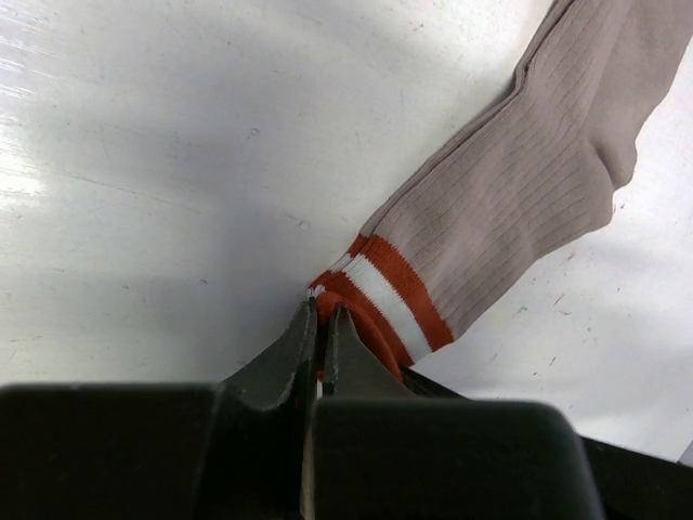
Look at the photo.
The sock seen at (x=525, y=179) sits 10.1 cm from the gripper's fingertips.
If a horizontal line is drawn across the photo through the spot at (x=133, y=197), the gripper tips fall below it.
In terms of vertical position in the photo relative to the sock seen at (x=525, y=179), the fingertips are further down.
